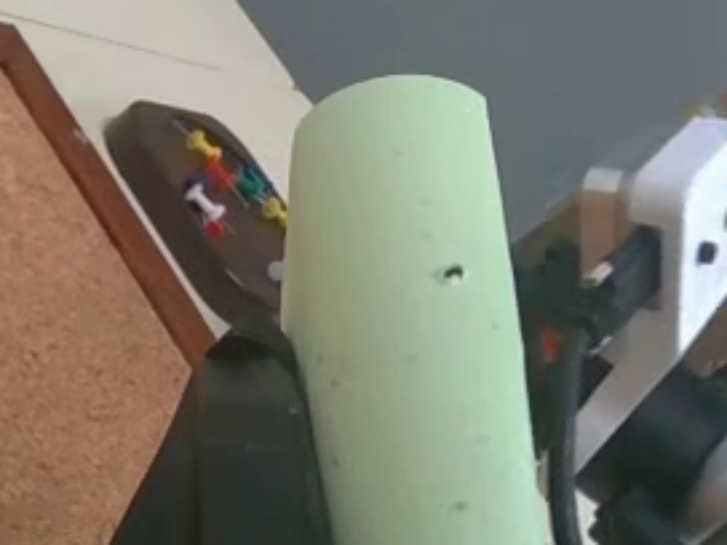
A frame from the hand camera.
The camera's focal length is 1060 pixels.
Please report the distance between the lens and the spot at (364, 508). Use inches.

2.8 in

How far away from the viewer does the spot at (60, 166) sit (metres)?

0.283 m

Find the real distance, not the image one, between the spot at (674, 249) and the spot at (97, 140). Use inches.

7.9 in

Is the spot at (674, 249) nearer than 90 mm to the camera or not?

no

